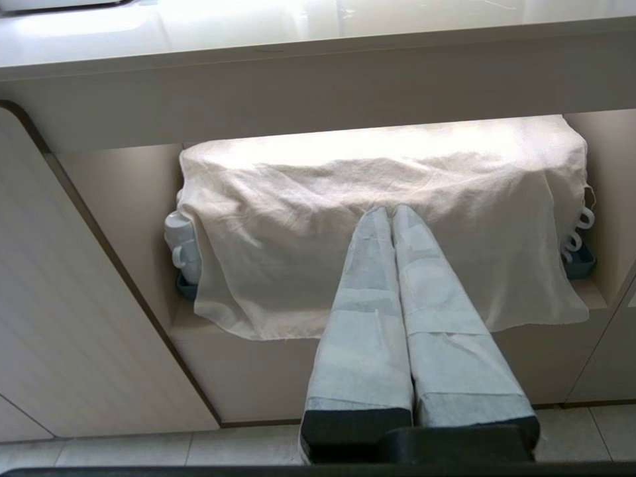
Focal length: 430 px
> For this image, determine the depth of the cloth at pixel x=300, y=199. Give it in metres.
0.773 metres.
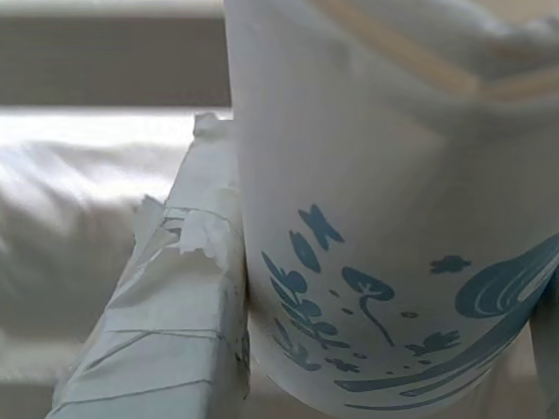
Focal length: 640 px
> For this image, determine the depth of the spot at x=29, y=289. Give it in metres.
0.885 metres.
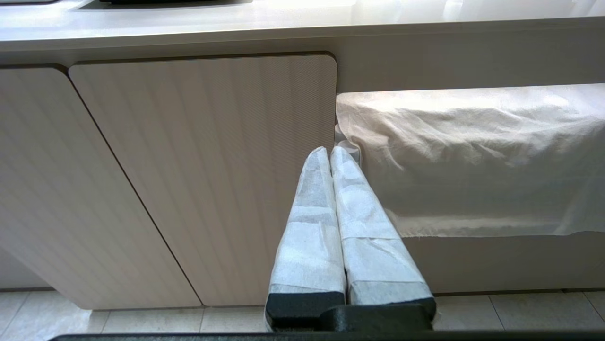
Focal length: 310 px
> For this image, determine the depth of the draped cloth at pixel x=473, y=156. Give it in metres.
0.748 metres.
